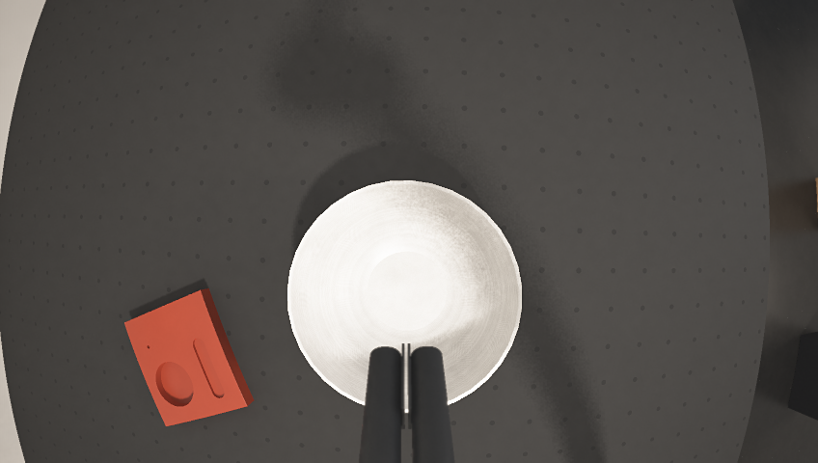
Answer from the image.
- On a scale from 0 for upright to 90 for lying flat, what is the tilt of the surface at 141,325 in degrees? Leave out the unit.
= 90
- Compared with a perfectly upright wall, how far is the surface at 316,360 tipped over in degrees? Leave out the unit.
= 11
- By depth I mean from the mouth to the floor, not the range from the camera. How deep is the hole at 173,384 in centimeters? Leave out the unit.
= 1.1
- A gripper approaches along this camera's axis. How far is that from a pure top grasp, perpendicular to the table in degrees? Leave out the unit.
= 3
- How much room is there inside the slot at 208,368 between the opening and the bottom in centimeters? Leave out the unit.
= 0.4
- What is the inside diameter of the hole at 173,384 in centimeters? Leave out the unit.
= 5.4
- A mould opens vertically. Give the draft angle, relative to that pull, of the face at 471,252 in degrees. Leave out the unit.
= 41
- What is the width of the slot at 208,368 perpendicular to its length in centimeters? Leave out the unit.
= 1.6
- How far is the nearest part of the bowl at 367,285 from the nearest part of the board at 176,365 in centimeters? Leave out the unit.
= 11.6
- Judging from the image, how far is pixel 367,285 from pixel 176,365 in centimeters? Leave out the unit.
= 24.6
